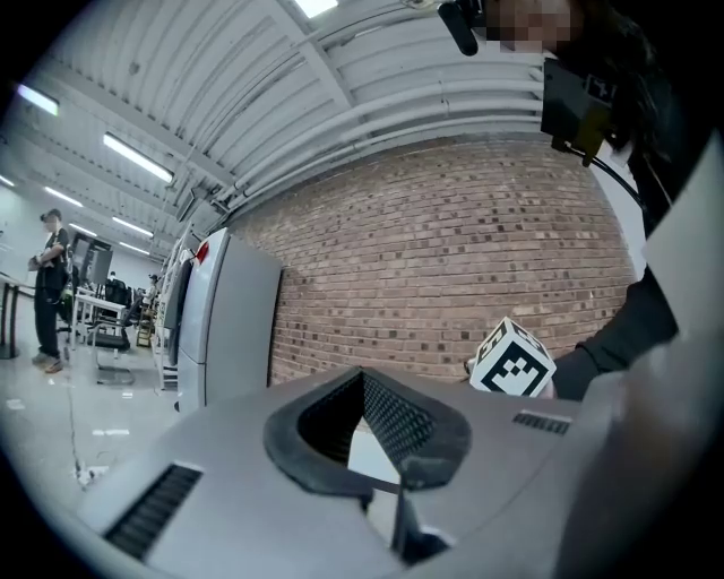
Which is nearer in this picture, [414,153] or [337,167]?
[414,153]

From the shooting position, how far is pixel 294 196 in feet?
5.593

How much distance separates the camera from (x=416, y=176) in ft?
3.668

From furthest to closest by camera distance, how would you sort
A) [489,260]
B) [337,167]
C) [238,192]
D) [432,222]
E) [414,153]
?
[238,192] > [337,167] > [414,153] > [432,222] > [489,260]

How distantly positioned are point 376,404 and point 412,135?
187.9cm

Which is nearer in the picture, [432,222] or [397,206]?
[432,222]

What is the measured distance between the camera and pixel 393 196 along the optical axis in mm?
1158

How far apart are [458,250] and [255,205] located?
2.619 m

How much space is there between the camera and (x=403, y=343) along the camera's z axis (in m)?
0.895

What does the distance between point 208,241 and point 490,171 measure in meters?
2.059

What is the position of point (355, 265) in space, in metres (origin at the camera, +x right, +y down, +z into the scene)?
(-0.030, -0.149, 1.142)

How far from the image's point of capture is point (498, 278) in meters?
0.761

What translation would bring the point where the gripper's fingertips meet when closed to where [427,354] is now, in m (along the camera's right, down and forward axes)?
(0.342, 0.300, 0.719)

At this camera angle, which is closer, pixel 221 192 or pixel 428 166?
pixel 428 166

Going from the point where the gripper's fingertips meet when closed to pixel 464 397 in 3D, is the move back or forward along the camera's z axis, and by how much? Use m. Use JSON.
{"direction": "back", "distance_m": 0.043}

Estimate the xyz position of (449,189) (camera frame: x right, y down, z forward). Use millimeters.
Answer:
(606, -665, 989)

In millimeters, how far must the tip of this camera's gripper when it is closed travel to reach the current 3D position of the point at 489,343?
162

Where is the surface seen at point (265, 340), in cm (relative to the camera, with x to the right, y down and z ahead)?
(-72.9, 41.4, 118.6)

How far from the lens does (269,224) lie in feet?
5.779

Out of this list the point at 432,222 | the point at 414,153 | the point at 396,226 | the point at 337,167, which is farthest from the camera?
the point at 337,167

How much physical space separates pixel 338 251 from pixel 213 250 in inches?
33.96

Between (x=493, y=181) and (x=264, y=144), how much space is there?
2.341m

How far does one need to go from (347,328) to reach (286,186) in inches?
74.99

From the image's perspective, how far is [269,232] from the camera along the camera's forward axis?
1.713m

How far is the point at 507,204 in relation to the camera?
2.645ft

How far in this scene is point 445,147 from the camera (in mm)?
1083

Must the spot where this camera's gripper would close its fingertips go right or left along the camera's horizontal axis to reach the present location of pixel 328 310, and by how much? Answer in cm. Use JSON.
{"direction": "left", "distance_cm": 22.3}
